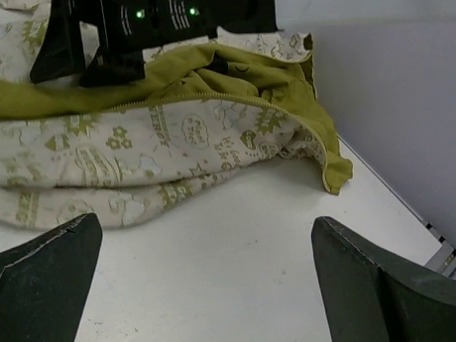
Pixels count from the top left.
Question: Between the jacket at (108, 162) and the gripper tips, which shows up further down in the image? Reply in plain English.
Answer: In the image, the gripper tips appear further down.

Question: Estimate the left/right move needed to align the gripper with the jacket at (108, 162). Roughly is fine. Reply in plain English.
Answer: Roughly 0.12 m left for the jacket at (108, 162).

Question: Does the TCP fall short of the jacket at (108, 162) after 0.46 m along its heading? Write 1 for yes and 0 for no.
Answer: 0

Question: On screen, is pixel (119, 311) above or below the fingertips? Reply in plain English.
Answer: In the 2D image, pixel (119, 311) is below the fingertips.

